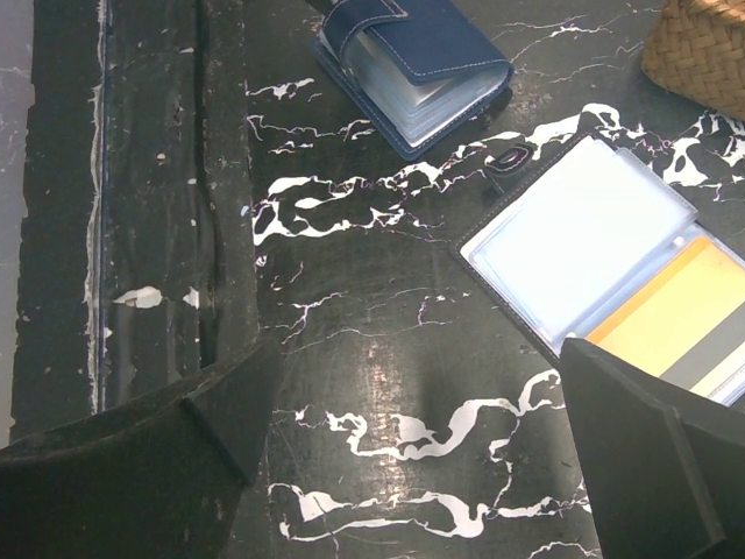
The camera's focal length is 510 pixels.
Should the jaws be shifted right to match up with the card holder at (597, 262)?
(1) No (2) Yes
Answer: (2) Yes
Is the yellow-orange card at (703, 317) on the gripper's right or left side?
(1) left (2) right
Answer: (2) right
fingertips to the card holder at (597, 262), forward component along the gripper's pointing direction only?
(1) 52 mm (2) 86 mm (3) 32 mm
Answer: (2) 86 mm
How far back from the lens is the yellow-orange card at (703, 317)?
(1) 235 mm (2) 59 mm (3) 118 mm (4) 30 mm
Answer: (1) 235 mm
